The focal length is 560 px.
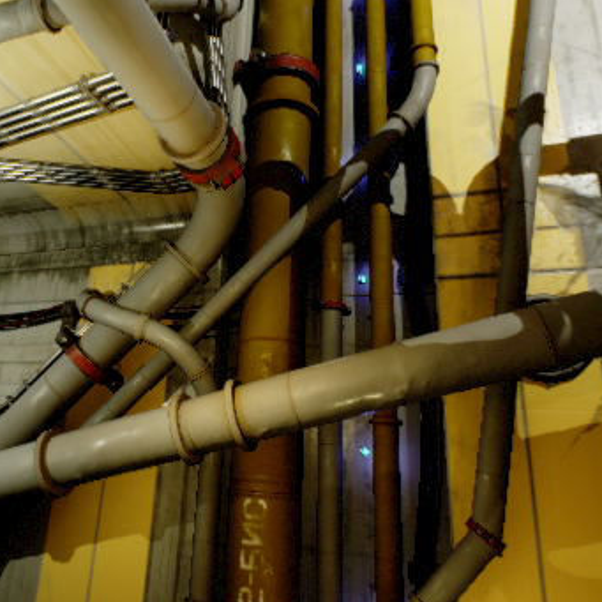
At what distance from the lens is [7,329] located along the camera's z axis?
712 centimetres

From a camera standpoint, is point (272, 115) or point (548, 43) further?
point (272, 115)

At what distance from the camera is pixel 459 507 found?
17.6 feet

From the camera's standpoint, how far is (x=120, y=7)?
11.4 feet

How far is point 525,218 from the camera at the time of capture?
559 cm

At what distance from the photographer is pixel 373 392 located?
467 centimetres

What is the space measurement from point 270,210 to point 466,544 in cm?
380

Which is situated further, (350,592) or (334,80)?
(334,80)

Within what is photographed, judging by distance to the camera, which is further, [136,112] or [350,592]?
[350,592]

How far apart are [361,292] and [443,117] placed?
2.19m

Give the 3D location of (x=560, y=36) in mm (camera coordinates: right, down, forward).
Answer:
(2808, -2948, 6648)

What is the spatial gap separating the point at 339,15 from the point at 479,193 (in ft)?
10.9

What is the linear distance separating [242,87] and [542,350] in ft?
16.1

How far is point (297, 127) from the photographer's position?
6932mm

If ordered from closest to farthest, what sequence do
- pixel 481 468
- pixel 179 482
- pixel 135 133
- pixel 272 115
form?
1. pixel 481 468
2. pixel 135 133
3. pixel 179 482
4. pixel 272 115

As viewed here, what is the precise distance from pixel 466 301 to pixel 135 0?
4.12m

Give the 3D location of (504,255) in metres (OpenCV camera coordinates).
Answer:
(1.83, -0.44, 5.57)

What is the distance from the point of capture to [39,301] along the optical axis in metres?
7.21

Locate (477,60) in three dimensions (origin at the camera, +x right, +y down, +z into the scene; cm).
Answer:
(198, -278, 679)

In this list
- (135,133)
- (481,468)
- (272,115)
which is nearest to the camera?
(481,468)

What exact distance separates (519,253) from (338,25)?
4111mm

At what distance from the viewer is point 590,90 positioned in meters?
6.36

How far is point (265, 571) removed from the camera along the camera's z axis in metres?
5.31
